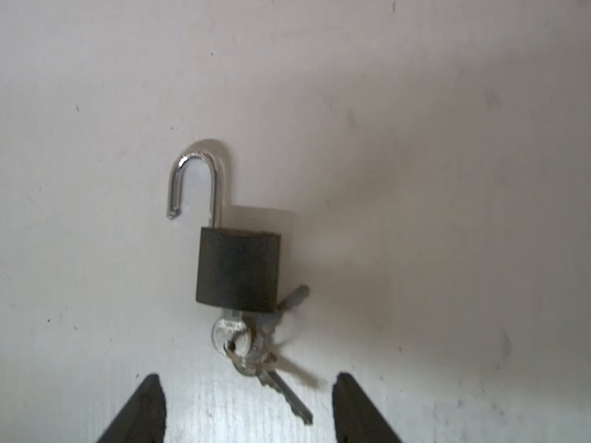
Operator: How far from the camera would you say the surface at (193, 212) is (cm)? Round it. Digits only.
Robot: 14
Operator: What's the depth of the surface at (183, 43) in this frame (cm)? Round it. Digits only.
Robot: 14
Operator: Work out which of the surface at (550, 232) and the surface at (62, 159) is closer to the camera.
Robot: surface at (550, 232)
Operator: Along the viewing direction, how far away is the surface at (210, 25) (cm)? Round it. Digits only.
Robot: 14
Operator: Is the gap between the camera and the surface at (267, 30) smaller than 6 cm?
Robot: no
